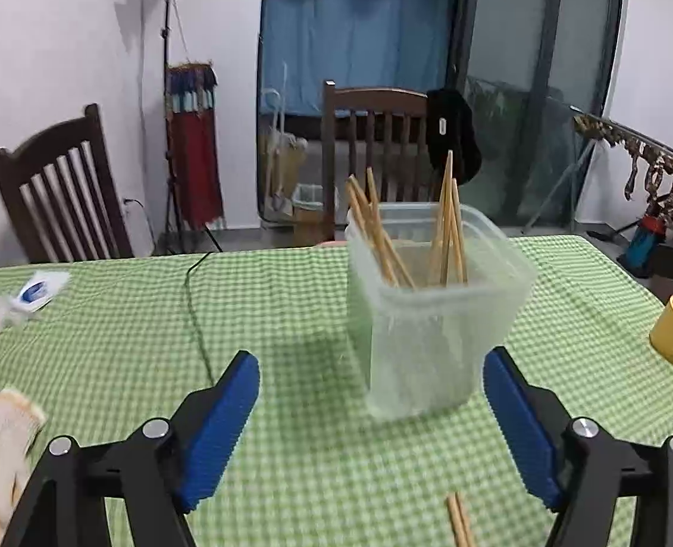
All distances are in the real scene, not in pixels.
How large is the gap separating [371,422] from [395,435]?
0.028m

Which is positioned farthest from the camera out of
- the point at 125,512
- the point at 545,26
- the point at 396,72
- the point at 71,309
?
the point at 396,72

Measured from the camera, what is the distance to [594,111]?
6.401 feet

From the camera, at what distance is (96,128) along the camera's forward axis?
2.394 ft

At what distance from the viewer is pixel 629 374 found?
1.262ft

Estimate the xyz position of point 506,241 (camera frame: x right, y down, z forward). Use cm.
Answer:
(16.4, -3.0, 32.5)

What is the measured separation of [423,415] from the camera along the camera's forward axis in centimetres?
36.3

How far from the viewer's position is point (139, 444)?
0.231 ft

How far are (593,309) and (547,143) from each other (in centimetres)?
210.8

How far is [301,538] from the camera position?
0.251 meters

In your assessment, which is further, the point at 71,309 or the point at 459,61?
the point at 459,61

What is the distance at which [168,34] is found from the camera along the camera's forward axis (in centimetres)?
118.1

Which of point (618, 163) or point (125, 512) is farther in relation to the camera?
point (618, 163)

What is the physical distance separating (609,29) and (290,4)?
239.4 cm

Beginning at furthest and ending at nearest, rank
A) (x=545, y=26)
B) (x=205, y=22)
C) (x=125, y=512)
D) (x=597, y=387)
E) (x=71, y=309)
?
(x=545, y=26)
(x=205, y=22)
(x=71, y=309)
(x=597, y=387)
(x=125, y=512)

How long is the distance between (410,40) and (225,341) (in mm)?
2942

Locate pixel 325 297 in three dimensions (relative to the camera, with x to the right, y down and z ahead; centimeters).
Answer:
(-1.5, 3.4, 52.2)

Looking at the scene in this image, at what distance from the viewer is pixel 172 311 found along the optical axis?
0.476 metres

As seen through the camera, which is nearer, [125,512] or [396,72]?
[125,512]

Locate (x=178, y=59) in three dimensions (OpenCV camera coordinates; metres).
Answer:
(-0.713, -0.914, 1.291)

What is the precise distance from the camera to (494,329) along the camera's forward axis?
0.985ft

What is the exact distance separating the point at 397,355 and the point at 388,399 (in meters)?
0.069

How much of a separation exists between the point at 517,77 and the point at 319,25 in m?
1.579
